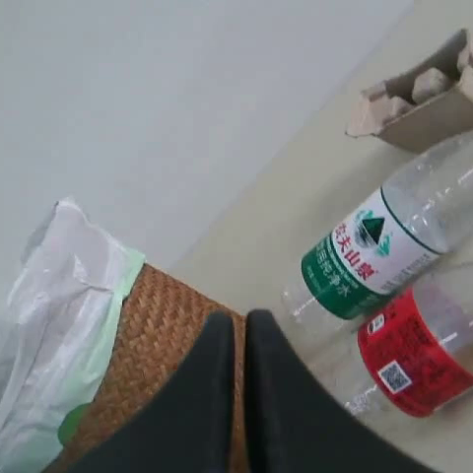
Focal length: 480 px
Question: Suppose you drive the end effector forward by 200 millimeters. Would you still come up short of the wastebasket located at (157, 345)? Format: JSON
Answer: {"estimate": true}

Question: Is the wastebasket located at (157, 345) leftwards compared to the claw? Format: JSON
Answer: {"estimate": true}

